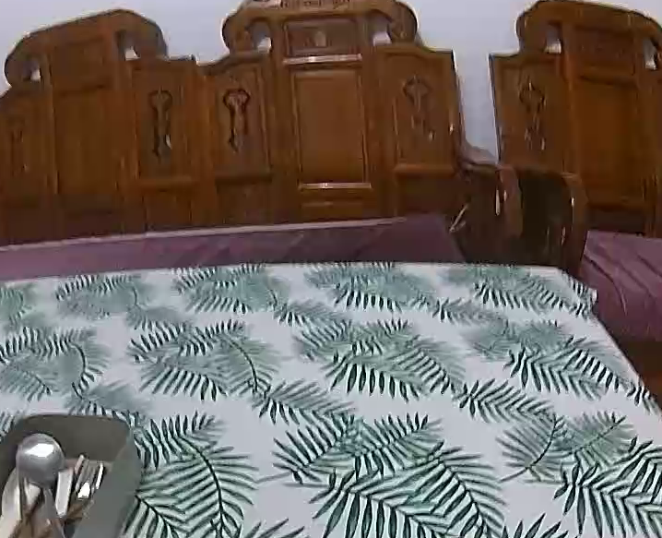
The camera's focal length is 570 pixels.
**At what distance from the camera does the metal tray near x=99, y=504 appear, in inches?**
14.1 inches.

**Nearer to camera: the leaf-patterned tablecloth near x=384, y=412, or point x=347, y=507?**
Point x=347, y=507.

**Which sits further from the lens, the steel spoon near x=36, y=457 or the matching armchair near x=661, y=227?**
The matching armchair.

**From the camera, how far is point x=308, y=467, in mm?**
470 millimetres.

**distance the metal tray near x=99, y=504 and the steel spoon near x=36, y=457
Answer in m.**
0.098 metres.

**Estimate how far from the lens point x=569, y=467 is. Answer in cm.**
46.3 centimetres.

